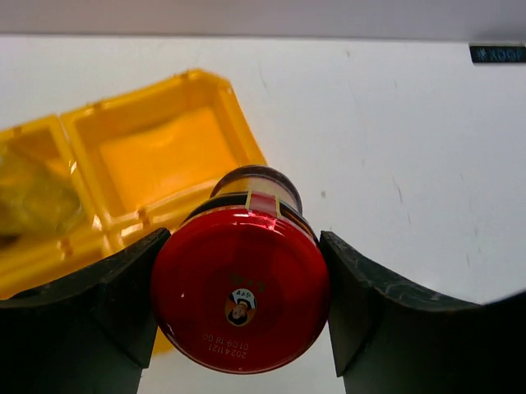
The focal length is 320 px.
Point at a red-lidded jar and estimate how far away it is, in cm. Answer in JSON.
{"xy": [240, 277], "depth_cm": 10.6}
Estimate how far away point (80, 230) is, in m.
0.29
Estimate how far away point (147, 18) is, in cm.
37.0
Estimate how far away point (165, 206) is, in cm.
30.3
